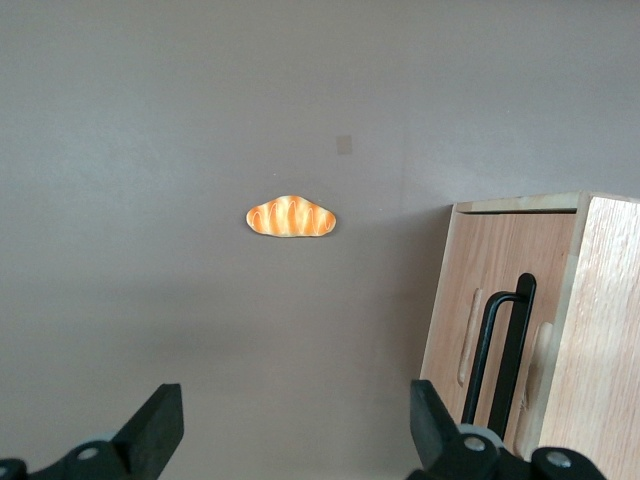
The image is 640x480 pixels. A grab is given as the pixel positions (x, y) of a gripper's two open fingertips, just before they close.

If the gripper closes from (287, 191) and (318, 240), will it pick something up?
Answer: Yes

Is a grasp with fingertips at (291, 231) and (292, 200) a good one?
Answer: No

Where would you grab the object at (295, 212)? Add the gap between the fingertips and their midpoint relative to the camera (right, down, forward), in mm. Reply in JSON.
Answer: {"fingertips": [[292, 190], [292, 241]], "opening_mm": 80, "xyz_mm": [-48, -46, 606]}

